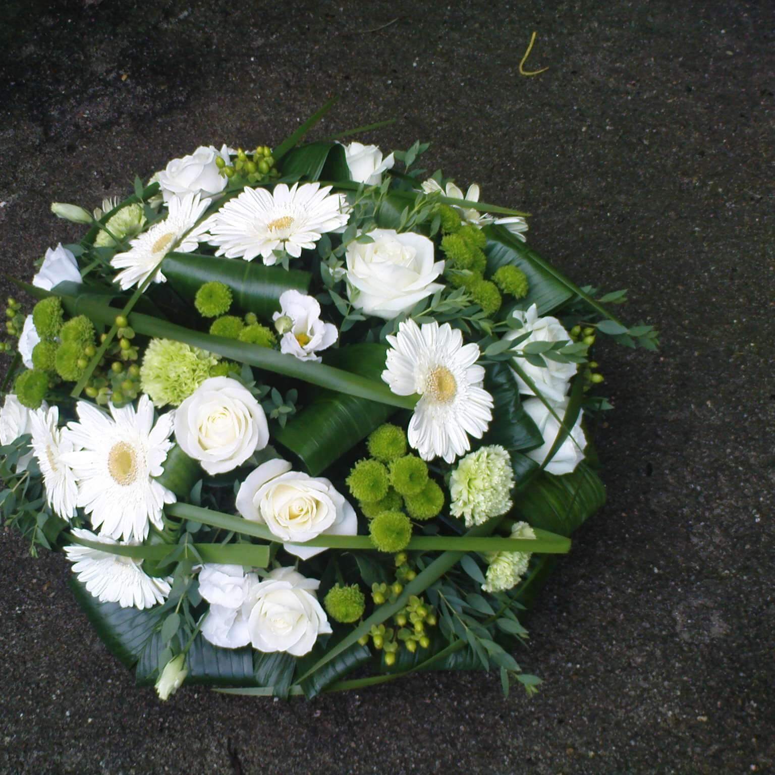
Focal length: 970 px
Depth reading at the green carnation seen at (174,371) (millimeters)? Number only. 651
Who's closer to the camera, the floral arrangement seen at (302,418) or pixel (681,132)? floral arrangement seen at (302,418)
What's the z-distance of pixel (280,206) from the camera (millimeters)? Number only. 700
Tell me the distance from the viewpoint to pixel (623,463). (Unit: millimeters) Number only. 937
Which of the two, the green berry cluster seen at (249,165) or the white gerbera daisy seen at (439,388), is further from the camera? green berry cluster
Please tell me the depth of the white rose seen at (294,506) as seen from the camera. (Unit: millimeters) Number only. 628
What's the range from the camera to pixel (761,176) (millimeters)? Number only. 1020
